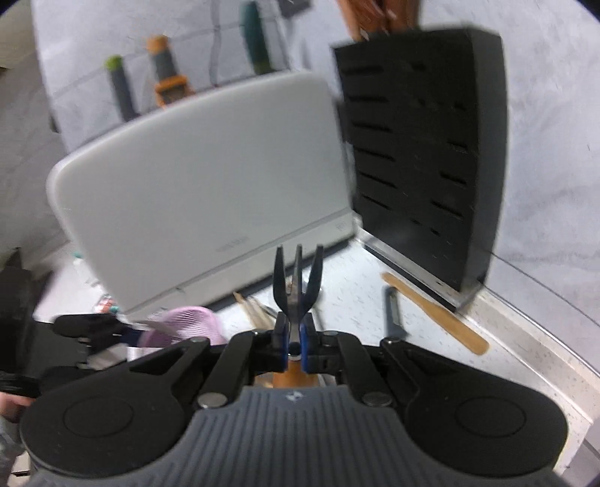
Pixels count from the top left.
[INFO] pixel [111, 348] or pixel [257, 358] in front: pixel [257, 358]
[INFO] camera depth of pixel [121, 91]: 25.4 centimeters
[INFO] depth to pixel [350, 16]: 19.7 centimeters
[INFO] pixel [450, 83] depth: 14.4 centimeters
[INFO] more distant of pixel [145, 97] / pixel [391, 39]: pixel [145, 97]
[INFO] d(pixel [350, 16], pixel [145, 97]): 29.2 centimeters
